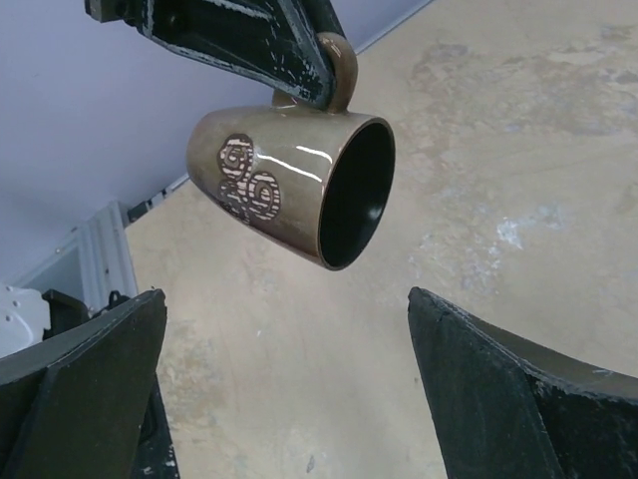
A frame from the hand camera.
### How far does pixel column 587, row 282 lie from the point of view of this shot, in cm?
38.3 cm or so.

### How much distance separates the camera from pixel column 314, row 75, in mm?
Somewhere near 163 mm.

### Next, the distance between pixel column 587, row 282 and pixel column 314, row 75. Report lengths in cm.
Estimated: 33.4 cm.

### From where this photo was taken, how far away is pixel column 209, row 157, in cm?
Estimated at 18.9 cm.

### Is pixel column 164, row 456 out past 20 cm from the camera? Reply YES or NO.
YES

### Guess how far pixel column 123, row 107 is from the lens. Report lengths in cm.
Close to 59.4 cm.

